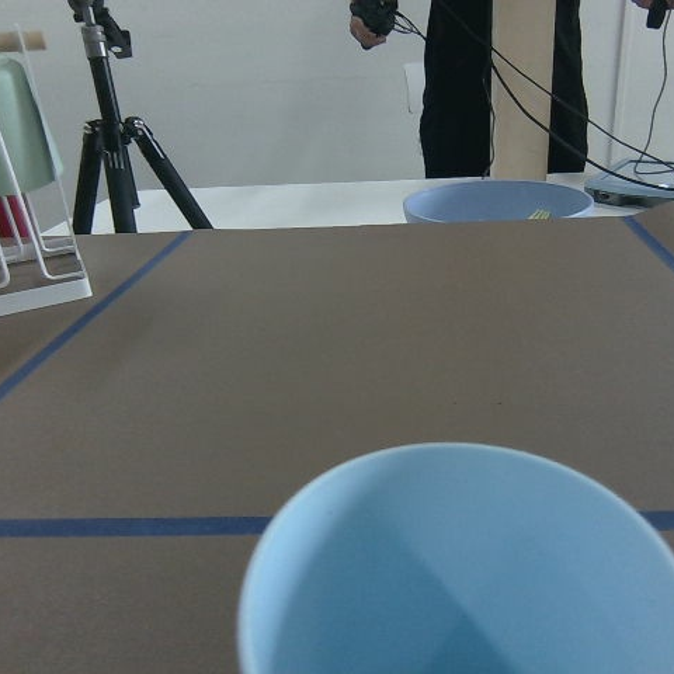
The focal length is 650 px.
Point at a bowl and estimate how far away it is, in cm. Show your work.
Pixel: (473, 200)
Edge pixels: (403, 202), (588, 196)
Size in pixels = sqrt((588 - 403)^2 + (202 - 196)^2) = 185 px
True size ≈ 19.7 cm
Distance = focal length * true size / size in pixels = 650 * 19.7 / 185 = 69.2 cm
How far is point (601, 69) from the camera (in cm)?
226.9
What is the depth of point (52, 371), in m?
0.366
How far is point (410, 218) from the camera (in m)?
0.655
